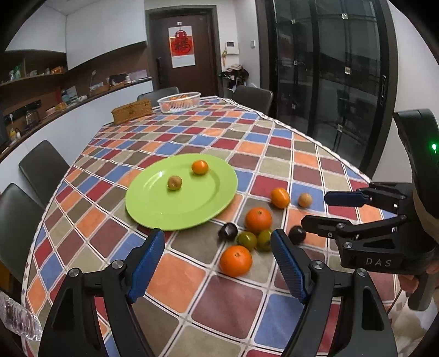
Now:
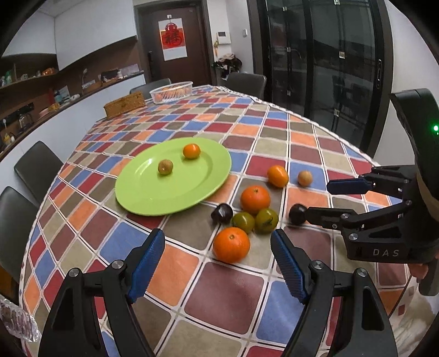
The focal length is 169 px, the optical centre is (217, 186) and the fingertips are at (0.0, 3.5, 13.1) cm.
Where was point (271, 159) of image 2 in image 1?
[274, 180]
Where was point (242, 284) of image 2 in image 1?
[243, 295]
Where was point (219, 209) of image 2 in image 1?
[225, 227]
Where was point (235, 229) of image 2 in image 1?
[239, 247]
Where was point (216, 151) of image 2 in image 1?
[223, 169]
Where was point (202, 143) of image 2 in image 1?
[209, 160]
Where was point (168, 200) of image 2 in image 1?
[177, 216]
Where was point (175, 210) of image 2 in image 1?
[184, 226]
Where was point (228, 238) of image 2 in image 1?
[233, 255]
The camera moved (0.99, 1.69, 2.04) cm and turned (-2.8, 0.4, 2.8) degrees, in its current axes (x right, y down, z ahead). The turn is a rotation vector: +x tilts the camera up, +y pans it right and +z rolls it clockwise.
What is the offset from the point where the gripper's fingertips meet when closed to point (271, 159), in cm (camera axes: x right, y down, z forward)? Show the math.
Same point in image 1: (274, 180)
Lens distortion: small
Without the rotation = (274, 180) rotated by (2.8, -0.4, -2.8) degrees = (272, 169)
Shift in y = 169 - 159 = 10 px
Pixels from centre = 169 - 186 = -17 px
Depth = (focal length * move down - pixels from centre * move ahead) / shift = (169 * 1.69 - (-17) * 2.04) / 10 = (285.61 - (-34.68)) / 10 = 320.29 / 10 = 32.0 cm
Right of the camera ≈ 10.7 cm
Down from the camera ≈ -5.4 cm
Offset = (right, down, depth) - fingertips = (10.7, -5.4, 32.0) - (0.0, 3.5, 13.1) = (10.7, -8.9, 18.9) cm
Would the fingertips close on that exact spot? no
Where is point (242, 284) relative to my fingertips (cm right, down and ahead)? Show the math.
Same point in image 1: (243, 295)
Lens distortion: too large to triangulate
Depth by eye ≈ 15.7 cm
Right of the camera ≈ 2.6 cm
Down from the camera ≈ 10.4 cm
Offset = (right, down, depth) - fingertips = (2.6, 10.4, 15.7) - (0.0, 3.5, 13.1) = (2.6, 6.9, 2.6) cm
Would the fingertips close on that exact spot? no
